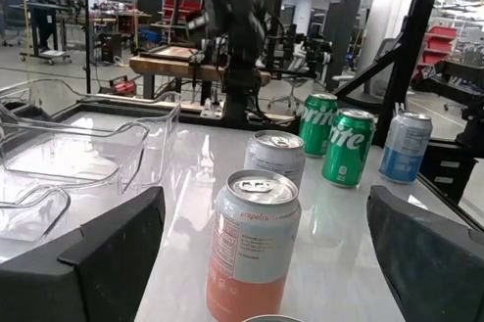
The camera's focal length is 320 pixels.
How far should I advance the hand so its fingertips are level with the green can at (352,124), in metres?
0.393 metres
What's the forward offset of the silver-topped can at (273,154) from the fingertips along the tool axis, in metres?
0.204 metres
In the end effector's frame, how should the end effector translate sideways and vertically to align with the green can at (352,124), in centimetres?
right: 17.1 centimetres, down: 8.2 centimetres
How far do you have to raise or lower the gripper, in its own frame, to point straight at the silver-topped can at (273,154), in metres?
down: 0.060 metres
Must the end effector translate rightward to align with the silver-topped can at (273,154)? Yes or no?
yes
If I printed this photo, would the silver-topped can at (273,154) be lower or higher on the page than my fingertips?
higher
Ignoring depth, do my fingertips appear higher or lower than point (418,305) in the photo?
higher
